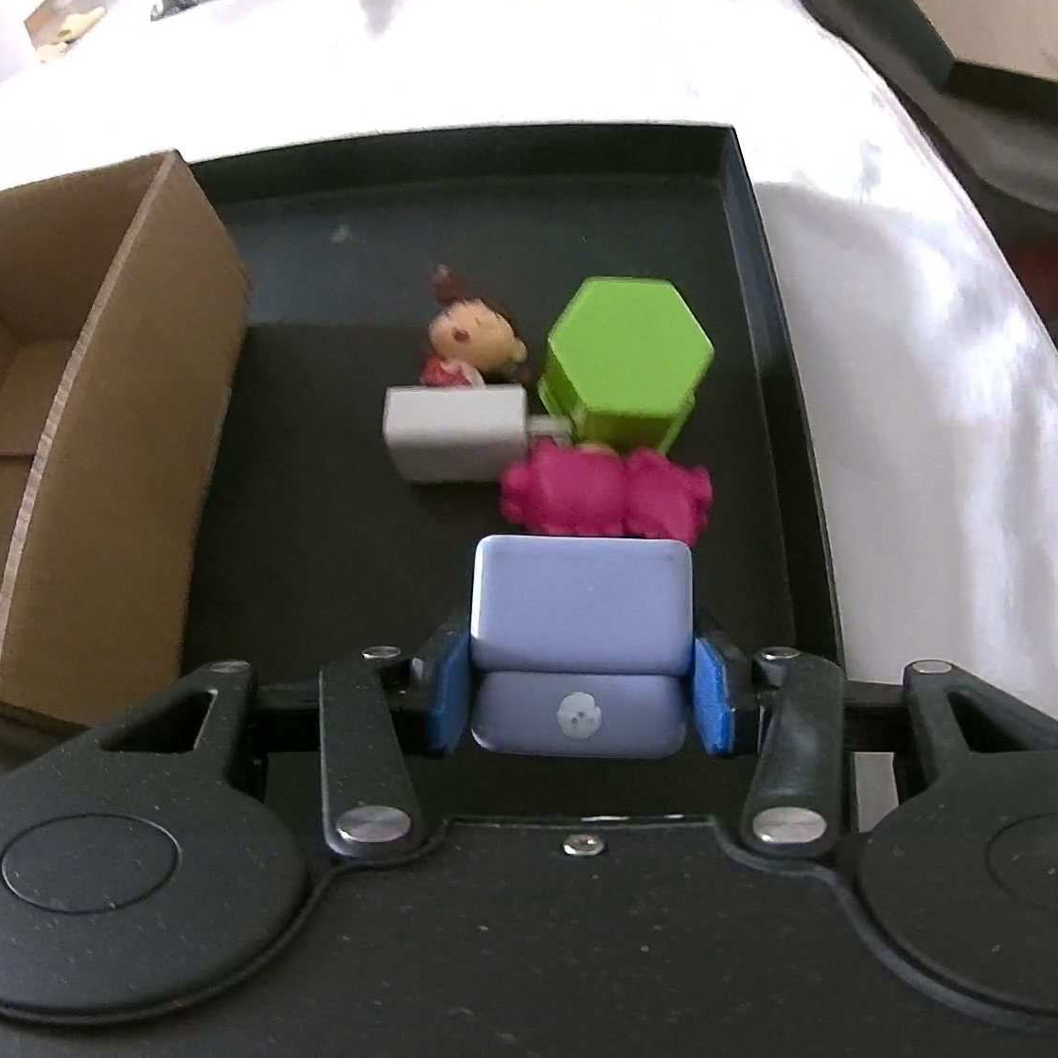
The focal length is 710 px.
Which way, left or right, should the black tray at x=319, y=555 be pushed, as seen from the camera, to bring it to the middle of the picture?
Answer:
Right
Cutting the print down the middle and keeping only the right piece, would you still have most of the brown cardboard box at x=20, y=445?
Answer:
No
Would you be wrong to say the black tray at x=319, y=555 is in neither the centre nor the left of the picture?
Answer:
Yes
